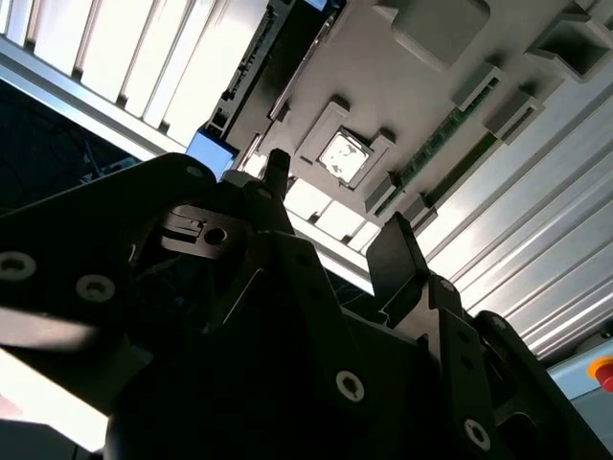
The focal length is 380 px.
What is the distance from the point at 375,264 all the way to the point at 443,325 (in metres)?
0.055

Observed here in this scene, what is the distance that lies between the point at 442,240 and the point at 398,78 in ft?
0.535

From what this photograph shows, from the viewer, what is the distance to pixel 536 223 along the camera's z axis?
351 millimetres

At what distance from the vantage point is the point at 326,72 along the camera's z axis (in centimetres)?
28.8

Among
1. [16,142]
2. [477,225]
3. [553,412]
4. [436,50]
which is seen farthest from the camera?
[16,142]

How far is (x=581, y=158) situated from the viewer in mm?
316

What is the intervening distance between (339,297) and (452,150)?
4.060 ft

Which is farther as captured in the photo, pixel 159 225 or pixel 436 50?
pixel 436 50

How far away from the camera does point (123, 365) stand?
0.208 ft

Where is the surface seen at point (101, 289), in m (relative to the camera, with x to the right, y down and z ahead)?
(-0.035, 0.011, 0.064)

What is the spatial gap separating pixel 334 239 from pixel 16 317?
33.2 centimetres

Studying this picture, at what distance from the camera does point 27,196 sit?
132.0cm

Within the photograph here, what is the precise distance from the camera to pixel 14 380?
5.9 centimetres

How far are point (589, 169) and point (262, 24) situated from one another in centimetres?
31.3

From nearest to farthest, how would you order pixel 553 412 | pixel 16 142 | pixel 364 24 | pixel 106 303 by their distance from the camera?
1. pixel 106 303
2. pixel 553 412
3. pixel 364 24
4. pixel 16 142

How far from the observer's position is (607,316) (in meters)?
0.401

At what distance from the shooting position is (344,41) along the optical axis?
0.276 metres

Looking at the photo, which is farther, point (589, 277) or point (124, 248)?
point (589, 277)

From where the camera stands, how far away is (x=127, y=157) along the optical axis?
1222mm

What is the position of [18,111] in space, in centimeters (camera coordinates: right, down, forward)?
(-89.2, -36.2, 116.7)

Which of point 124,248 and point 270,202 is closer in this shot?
point 124,248

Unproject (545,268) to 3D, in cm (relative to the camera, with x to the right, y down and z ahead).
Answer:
(24.0, 4.1, 37.6)

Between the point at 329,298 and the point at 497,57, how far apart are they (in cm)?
27.4
